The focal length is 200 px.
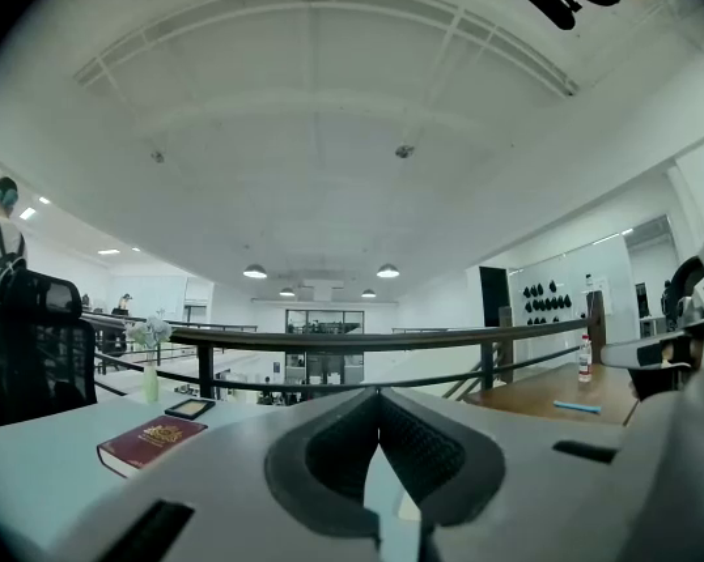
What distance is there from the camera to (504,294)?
369.2 centimetres

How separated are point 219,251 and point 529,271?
719.9 cm

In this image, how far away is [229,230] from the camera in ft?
12.62

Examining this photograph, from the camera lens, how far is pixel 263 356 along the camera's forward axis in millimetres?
6363

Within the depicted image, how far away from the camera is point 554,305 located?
2.80 meters

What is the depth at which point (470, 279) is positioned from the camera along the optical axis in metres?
3.63

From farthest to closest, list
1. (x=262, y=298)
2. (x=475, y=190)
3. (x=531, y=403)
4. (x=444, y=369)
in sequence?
1. (x=262, y=298)
2. (x=475, y=190)
3. (x=444, y=369)
4. (x=531, y=403)

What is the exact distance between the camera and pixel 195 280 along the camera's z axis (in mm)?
5121

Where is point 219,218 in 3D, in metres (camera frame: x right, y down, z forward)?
(-2.624, -1.241, 3.505)

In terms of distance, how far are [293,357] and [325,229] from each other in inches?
195.26

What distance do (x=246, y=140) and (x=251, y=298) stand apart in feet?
17.19

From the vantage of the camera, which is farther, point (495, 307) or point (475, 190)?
point (495, 307)

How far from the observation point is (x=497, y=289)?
3715 millimetres

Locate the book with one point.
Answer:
(151, 443)

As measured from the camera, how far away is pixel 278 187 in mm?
3032

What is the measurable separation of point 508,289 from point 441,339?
4.26 m

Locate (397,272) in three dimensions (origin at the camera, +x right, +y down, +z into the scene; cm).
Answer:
(97.4, -19.1, 419.0)
